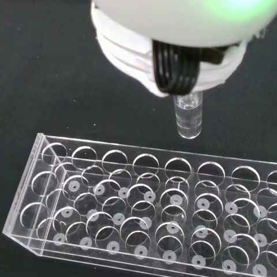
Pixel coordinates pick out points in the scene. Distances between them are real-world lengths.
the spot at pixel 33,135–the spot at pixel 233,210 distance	8.2 inches
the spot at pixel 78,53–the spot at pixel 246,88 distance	7.7 inches
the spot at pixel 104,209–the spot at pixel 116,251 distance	1.6 inches
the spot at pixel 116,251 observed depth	11.7 inches
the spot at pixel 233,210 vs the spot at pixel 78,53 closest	the spot at pixel 233,210
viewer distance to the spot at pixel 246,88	14.7 inches
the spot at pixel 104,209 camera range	12.5 inches
